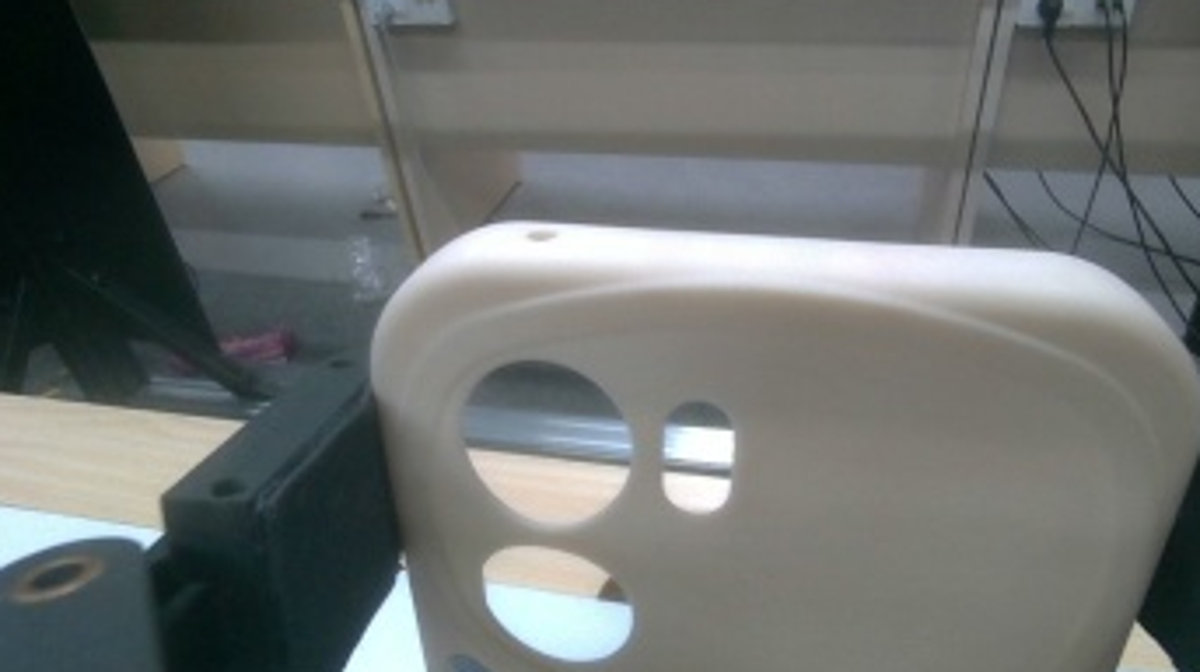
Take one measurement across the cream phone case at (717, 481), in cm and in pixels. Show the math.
Physical size ≈ 8.2 cm
Edges: (397, 481), (1187, 481)
Apparent size = 1187 - 397 = 790 px
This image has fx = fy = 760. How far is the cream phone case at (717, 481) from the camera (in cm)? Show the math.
Distance = focal length · physical size / apparent size = 760 · 8.2 / 790 = 7.9 cm
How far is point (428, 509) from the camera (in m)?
0.086
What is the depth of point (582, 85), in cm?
151.0
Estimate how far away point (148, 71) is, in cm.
165.5
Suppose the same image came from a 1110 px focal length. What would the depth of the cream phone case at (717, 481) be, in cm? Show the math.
Distance = focal length · physical size / apparent size = 1110 · 8.2 / 790 = 11.5 cm
